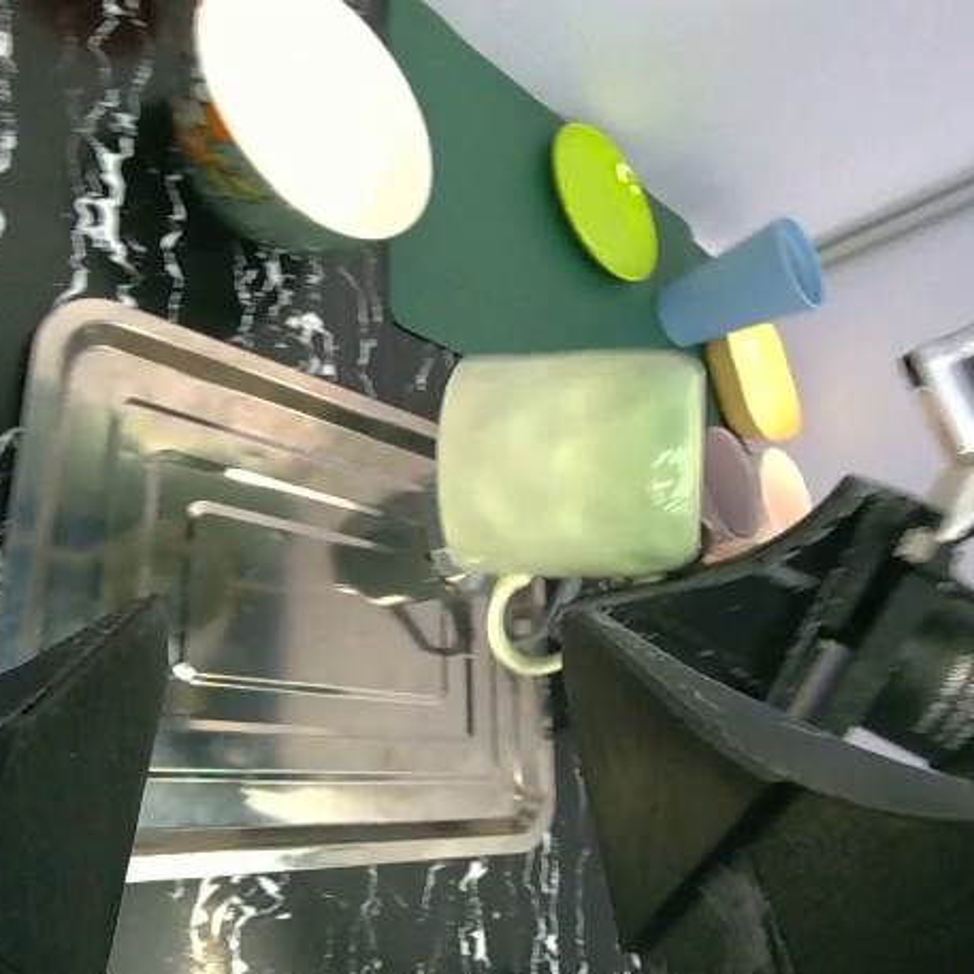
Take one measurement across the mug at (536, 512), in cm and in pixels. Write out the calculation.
Physical size ≈ 9.1 cm
Edge pixels: (437, 512), (700, 512)
Apparent size = 700 - 437 = 263 px
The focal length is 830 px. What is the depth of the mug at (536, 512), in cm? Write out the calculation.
Depth = focal length * physical size / apparent size = 830 * 9.1 / 263 = 28.7 cm
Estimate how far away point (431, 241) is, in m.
0.587
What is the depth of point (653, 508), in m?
0.283
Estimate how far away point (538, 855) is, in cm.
51.8
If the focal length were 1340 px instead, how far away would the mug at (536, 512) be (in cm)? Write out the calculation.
Depth = focal length * physical size / apparent size = 1340 * 9.1 / 263 = 46.4 cm
